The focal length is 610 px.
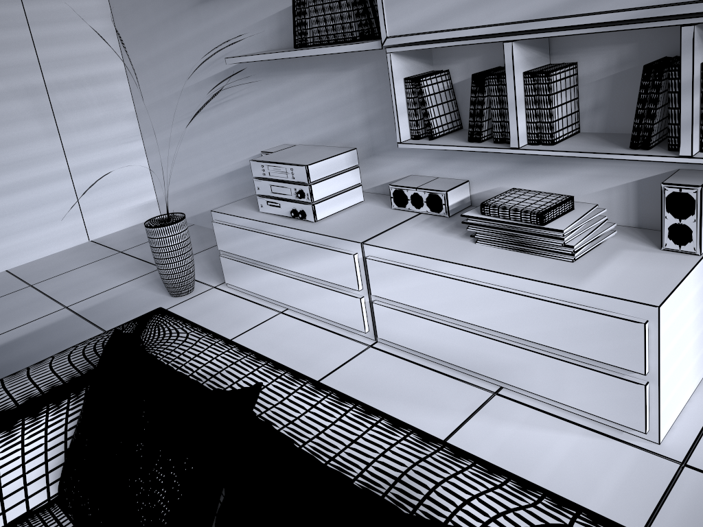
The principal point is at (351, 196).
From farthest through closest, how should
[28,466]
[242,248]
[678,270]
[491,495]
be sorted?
[242,248] → [678,270] → [28,466] → [491,495]

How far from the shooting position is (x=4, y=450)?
1.41 meters

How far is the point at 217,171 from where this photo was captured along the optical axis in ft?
13.6

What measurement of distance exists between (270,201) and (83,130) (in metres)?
2.26

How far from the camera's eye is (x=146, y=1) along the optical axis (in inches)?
163

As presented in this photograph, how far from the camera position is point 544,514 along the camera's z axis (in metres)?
0.93

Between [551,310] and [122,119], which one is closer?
[551,310]

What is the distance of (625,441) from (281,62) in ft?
7.98

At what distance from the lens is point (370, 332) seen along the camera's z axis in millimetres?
2582

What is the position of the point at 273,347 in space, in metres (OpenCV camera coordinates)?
(-0.34, 0.66, 2.65)

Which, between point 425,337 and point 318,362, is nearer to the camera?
point 425,337

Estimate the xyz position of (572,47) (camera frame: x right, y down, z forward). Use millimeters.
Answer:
(787, -530, 2158)

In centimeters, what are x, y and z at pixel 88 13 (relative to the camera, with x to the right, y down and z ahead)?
(-192, -134, 443)

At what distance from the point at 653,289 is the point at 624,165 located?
573 mm

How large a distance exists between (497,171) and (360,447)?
5.39ft

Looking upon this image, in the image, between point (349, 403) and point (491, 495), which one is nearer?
point (491, 495)

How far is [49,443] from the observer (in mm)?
1478

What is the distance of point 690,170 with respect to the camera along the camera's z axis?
2.00 metres

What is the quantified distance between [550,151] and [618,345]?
2.16 ft

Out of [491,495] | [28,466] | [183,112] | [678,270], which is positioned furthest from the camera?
[183,112]

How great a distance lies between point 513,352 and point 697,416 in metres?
0.57

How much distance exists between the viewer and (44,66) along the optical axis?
168 inches

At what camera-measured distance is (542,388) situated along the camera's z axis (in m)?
1.99
